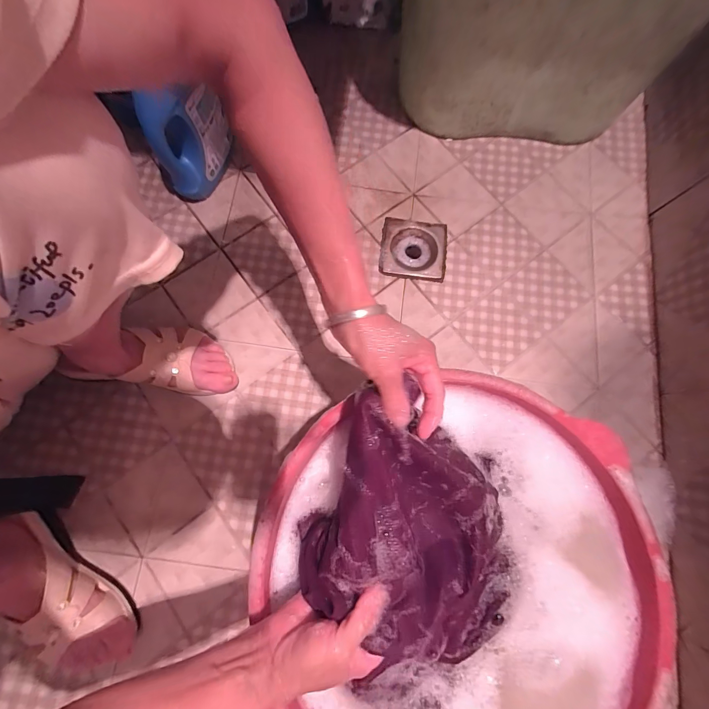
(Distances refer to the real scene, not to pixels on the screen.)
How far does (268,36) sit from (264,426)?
0.410 meters

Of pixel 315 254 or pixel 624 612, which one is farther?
pixel 624 612

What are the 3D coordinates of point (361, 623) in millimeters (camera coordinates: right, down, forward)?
(5, 214, 265)

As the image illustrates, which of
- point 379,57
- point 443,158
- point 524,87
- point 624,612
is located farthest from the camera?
point 379,57

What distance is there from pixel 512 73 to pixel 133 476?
30.53 inches

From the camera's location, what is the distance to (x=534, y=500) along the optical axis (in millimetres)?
358

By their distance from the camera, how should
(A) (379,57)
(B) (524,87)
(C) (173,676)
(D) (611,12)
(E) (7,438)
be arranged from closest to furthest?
1. (C) (173,676)
2. (D) (611,12)
3. (E) (7,438)
4. (B) (524,87)
5. (A) (379,57)

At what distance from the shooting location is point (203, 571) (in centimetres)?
43.3

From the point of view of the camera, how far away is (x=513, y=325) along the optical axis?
51.9cm

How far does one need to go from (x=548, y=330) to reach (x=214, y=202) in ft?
1.900

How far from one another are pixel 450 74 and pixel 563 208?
0.904ft

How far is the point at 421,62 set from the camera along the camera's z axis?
1.619 ft

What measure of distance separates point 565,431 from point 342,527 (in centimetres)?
25.7

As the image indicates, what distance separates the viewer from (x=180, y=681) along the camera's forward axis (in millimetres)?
250

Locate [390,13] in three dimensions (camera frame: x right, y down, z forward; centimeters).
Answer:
(6.7, -62.8, 61.7)

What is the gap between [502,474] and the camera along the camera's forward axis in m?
0.367

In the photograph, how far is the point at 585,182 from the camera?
1.865ft

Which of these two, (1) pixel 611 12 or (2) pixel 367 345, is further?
(1) pixel 611 12

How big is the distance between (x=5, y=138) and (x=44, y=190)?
23mm

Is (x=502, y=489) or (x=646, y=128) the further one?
(x=646, y=128)

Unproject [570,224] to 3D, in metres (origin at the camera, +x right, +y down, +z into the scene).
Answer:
(0.360, -0.217, 0.557)

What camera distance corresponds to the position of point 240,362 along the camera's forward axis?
50.2 centimetres

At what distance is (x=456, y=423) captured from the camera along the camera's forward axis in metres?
0.378
